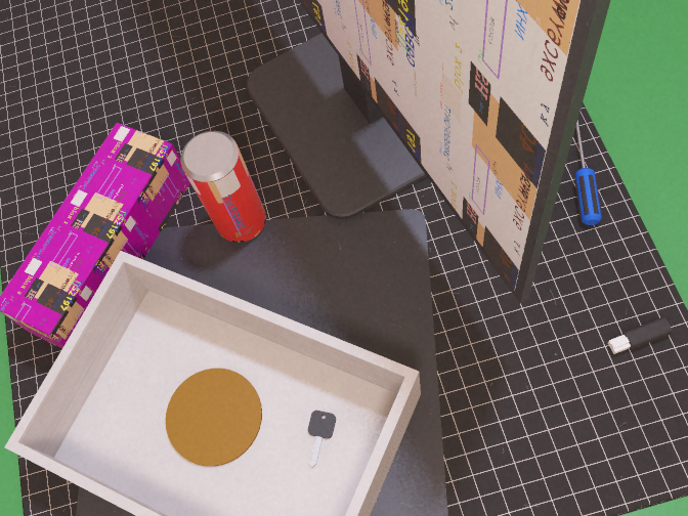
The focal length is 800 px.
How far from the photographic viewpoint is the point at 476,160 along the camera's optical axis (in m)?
0.57

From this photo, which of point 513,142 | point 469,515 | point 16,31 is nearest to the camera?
point 513,142

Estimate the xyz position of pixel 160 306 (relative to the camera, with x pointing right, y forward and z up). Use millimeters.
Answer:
(-184, 798, -49)

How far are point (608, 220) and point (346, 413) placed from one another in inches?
12.37

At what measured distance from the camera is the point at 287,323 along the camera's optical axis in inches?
27.54

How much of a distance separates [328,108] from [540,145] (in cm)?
43.4

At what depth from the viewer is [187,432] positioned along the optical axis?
0.74m

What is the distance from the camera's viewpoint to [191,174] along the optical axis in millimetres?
705

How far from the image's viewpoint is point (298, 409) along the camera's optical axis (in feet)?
2.43

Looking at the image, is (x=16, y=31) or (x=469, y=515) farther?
(x=16, y=31)

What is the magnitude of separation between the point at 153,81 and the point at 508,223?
510 millimetres

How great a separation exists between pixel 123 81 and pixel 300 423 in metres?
0.46

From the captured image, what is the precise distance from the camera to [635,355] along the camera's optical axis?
0.73m

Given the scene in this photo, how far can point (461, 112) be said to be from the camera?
551 millimetres

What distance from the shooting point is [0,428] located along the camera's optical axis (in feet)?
4.86

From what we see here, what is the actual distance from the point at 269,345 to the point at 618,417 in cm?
32.1

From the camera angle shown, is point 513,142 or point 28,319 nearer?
point 513,142

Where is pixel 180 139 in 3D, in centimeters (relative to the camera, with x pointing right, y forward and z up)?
(-18.0, 88.2, 13.1)

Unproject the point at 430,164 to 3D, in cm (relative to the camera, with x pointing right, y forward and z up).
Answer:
(7.3, 68.4, 7.9)

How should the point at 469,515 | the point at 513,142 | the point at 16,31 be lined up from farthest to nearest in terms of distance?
the point at 16,31
the point at 469,515
the point at 513,142

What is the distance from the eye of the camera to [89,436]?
75.1 cm

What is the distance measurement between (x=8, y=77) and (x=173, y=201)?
293mm

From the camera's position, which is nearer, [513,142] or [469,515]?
[513,142]
